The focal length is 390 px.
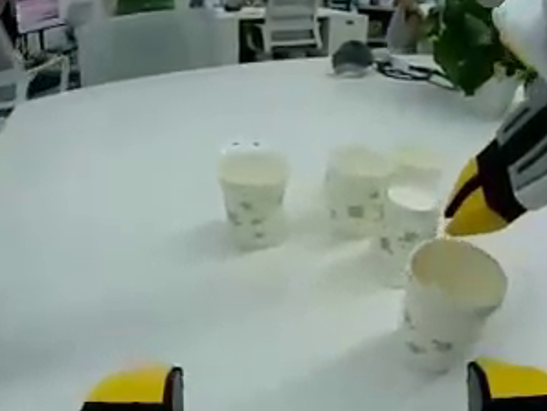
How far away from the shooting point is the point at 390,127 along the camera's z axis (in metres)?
0.721

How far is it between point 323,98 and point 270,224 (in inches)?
22.03

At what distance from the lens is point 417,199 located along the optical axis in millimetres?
351

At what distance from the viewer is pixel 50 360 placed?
0.286 m

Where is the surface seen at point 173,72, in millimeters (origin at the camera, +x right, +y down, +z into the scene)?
(-304, -388, 1078)

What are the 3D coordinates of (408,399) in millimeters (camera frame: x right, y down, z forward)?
(99, 151, 259)

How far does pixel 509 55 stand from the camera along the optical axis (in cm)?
69.3

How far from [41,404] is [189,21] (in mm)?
1073

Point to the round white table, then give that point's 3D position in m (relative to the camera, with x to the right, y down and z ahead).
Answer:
[92,243], at (-0.217, 0.046, 0.428)

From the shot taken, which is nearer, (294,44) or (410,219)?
(410,219)

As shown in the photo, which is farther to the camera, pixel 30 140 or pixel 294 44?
pixel 294 44

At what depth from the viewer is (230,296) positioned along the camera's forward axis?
360 millimetres

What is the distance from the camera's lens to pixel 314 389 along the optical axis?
27.4 cm

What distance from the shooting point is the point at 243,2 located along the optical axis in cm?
301.6

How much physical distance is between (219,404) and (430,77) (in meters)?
1.102

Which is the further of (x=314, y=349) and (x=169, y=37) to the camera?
(x=169, y=37)

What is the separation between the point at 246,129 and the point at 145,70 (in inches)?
20.96

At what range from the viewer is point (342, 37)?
2.810m
